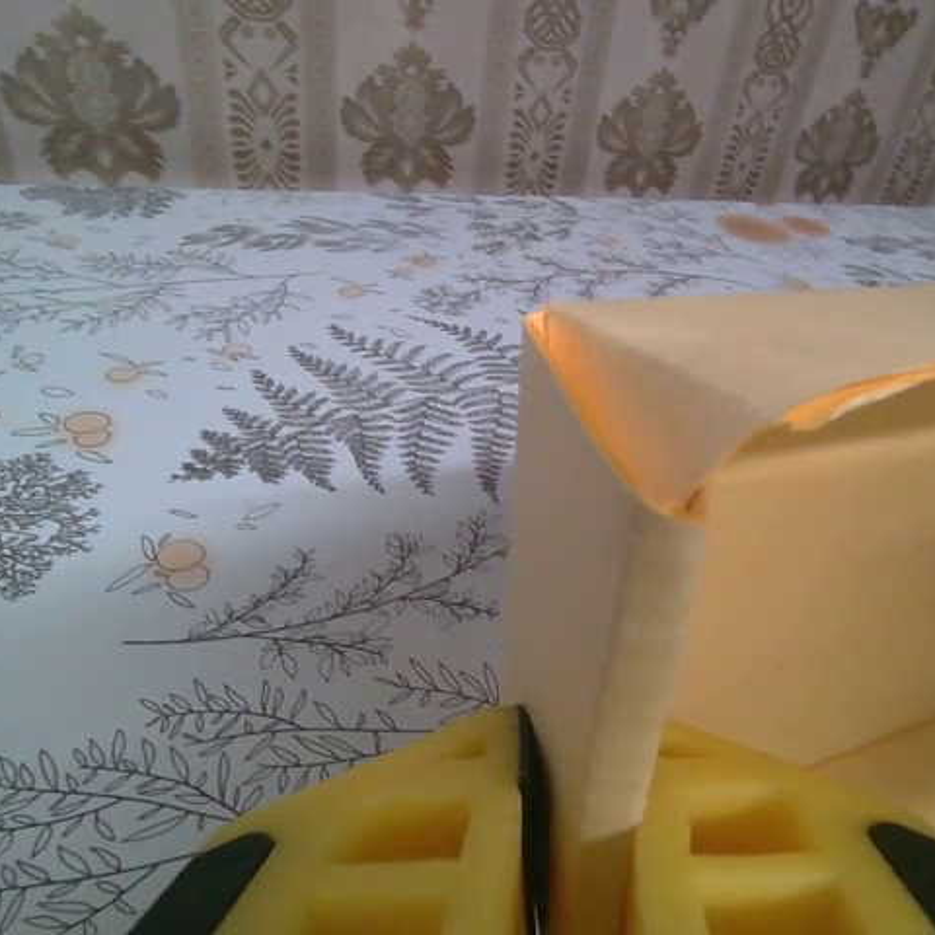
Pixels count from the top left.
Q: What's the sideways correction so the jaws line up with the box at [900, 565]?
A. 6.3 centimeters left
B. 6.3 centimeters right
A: B.
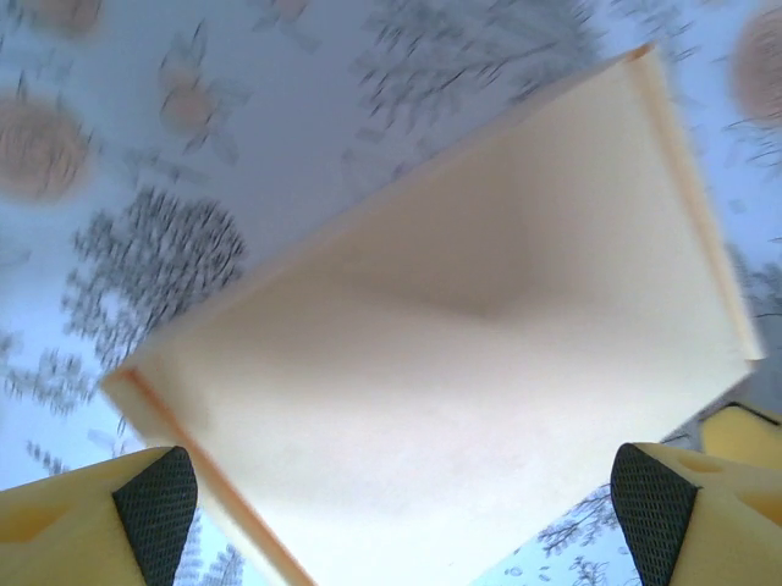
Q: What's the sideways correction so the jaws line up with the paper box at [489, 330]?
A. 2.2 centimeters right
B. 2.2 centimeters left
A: A.
